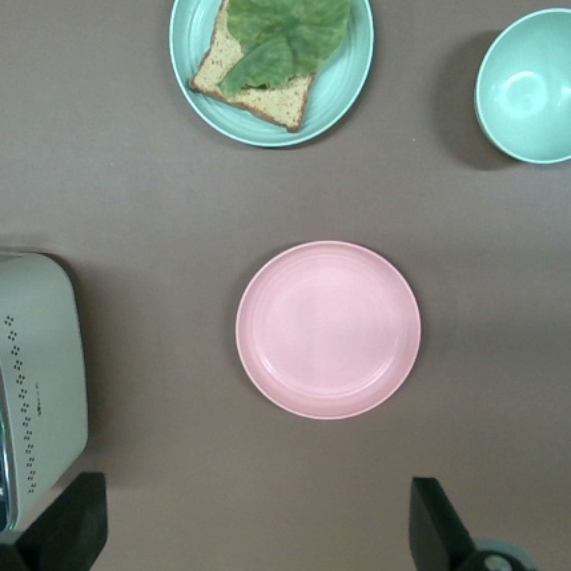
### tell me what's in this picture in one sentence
a robot gripper's view looking down at a grey surface with an empty pink plate, a turquoise plate holding bread and a green leaf, a turquoise bowl, and part of a pale green appliance that looks like a toaster.

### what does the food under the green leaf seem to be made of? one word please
bread

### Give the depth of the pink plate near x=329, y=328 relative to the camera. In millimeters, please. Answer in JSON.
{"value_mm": 577}

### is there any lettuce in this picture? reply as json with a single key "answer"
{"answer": "yes"}

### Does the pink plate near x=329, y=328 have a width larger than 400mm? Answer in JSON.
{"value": false}

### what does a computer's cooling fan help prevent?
overheating

